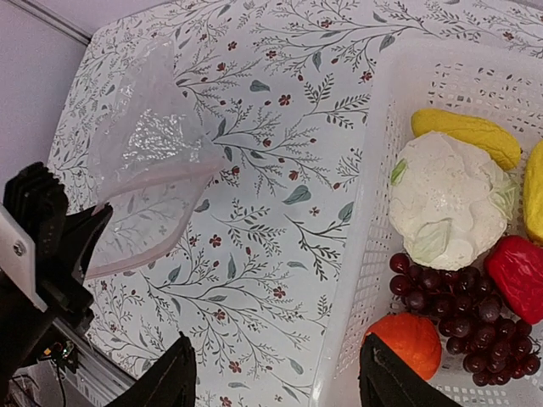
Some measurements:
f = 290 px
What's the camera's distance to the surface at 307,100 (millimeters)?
342 mm

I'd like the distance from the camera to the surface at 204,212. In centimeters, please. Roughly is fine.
37 cm

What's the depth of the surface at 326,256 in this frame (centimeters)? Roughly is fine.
31 cm

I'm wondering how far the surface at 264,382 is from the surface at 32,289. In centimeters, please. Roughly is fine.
29 cm

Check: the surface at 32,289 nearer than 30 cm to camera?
yes

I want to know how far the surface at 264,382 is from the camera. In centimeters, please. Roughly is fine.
31 cm

